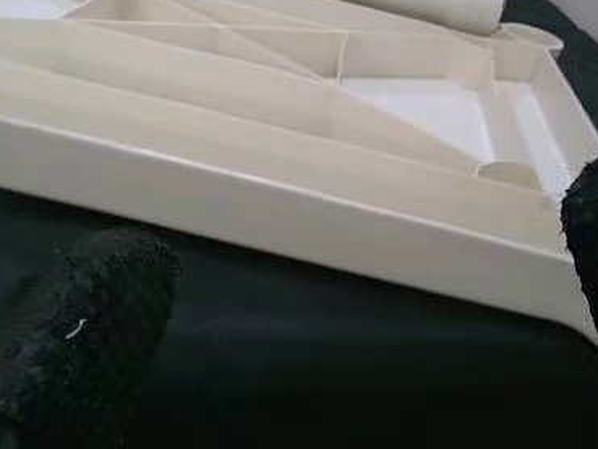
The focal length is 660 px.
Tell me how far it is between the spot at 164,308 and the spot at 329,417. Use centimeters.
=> approximately 12.6 centimeters
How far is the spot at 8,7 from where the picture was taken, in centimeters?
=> approximately 36.4 centimeters
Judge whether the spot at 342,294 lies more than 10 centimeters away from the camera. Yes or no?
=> yes
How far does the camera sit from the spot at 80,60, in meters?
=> approximately 0.291 meters
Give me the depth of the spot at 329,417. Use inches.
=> approximately 8.3 inches
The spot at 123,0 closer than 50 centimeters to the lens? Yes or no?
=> yes
